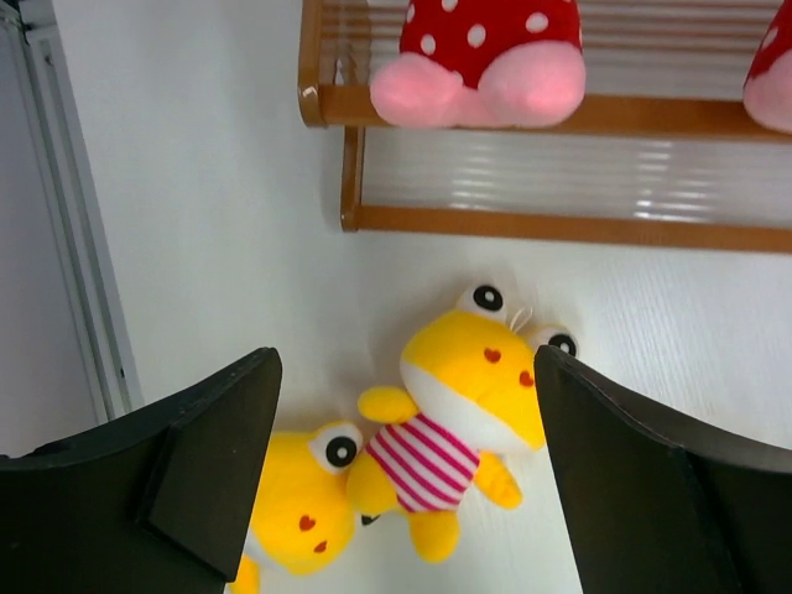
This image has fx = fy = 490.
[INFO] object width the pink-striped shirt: 77 mm
